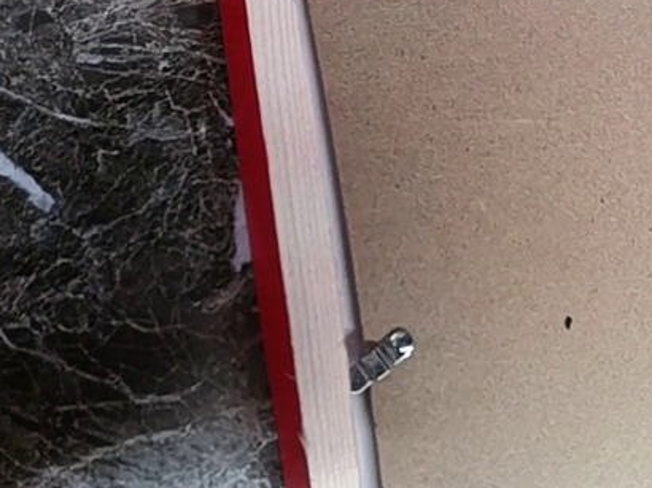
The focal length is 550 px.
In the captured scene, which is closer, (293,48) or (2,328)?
(2,328)

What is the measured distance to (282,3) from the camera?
0.160 m

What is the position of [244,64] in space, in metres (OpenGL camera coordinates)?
(-0.023, 0.053, -0.154)

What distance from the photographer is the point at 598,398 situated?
0.189 metres

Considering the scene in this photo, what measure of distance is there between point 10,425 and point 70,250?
48 millimetres

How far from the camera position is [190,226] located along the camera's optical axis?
0.144 metres

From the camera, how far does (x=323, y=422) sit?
0.512 feet

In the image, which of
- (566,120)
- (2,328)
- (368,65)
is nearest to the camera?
(2,328)

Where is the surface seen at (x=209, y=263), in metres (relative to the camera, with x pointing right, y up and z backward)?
(-0.032, -0.005, -0.146)

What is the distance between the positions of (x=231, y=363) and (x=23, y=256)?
0.208 feet

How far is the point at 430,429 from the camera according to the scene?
0.169 meters

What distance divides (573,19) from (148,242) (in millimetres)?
188

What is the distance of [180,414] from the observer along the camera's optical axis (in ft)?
0.455

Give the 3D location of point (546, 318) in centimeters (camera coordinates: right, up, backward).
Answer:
(7.9, -2.6, -18.4)

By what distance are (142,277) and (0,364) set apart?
44 millimetres

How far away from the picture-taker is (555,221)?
18.8 centimetres

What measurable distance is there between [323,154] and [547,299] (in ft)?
0.312

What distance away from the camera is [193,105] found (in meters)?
0.146

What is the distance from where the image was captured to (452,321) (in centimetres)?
17.4

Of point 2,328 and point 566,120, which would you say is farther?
point 566,120

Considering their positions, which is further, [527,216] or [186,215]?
[527,216]

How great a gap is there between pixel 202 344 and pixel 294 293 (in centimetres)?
3.0

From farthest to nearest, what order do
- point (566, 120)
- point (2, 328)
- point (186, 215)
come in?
point (566, 120) → point (186, 215) → point (2, 328)
